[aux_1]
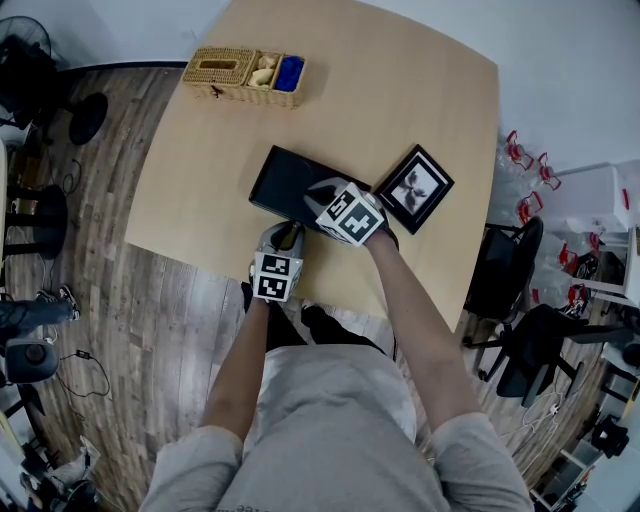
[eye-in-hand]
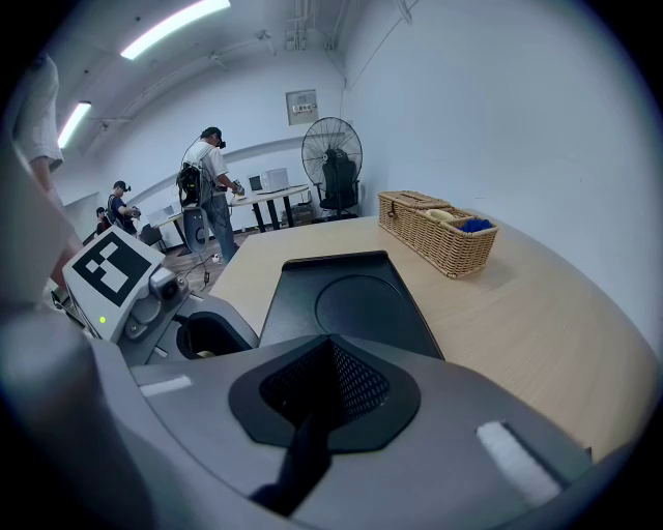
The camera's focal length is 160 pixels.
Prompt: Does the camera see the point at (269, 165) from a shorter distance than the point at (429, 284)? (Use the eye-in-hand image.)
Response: nope

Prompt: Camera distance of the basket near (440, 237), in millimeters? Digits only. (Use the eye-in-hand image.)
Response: 252

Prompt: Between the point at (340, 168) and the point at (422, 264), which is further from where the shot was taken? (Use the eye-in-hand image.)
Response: point at (340, 168)

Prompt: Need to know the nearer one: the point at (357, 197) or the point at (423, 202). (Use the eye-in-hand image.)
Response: point at (423, 202)

